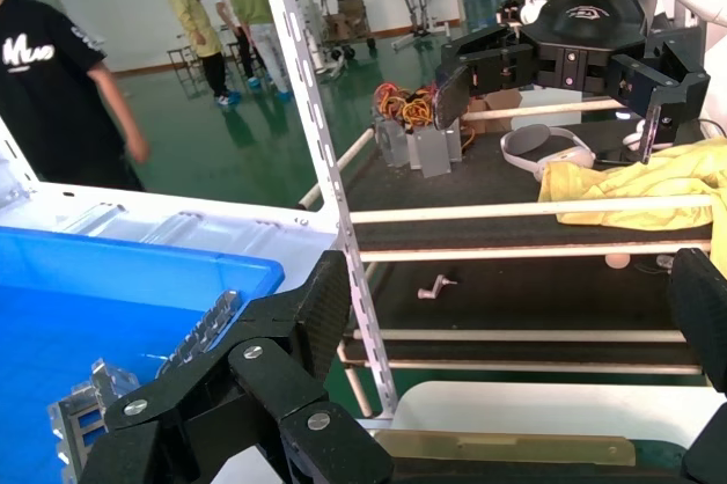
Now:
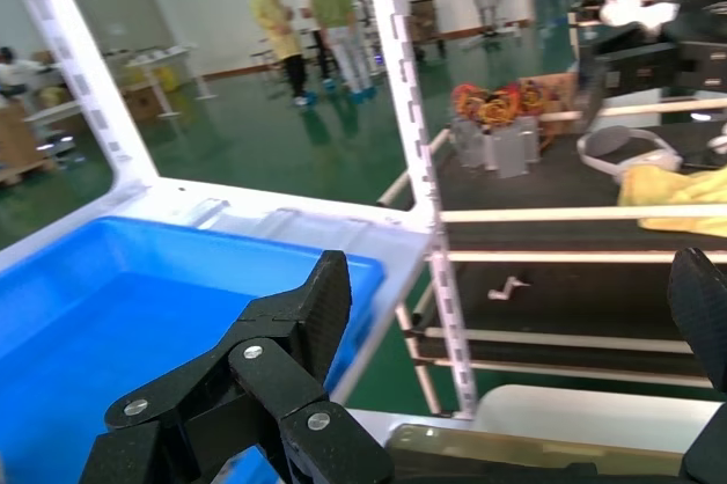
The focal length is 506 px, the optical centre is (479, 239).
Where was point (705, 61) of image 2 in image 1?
[560, 62]
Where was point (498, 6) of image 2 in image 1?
[428, 5]
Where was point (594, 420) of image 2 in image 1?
[509, 410]
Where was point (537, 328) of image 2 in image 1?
[465, 324]
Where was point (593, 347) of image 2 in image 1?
[519, 341]
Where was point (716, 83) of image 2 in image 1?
[571, 83]
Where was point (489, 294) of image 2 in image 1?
[418, 293]
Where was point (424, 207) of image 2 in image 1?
[331, 207]
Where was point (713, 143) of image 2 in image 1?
[627, 140]
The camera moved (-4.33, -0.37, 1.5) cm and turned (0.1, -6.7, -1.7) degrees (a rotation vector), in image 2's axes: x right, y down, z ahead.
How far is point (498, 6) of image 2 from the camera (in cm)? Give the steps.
In image 1: (428, 5)
Lens distortion: small
Corrected for the turn = (428, 5) rotated by (-0.1, 6.7, 1.7) degrees = (494, 7)
Shift in x = 494 - 498 = -4 px, too small to triangulate
Depth by eye ~ 611.6 cm
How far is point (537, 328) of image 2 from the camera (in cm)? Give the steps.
In image 1: (465, 324)
Lens distortion: small
Corrected for the turn = (465, 324) rotated by (-0.1, 6.7, 1.7) degrees = (522, 326)
Shift in x = 522 - 537 = -15 px
Pixels from centre = 522 - 479 = 43 px
Depth = (focal length * move right - pixels from centre * move ahead) / shift = (506 * (-4.33) - 43 * 1.5) / (-15) = (-2190.98 - 64.5) / (-15) = -2255.48 / (-15) = 150.4 cm
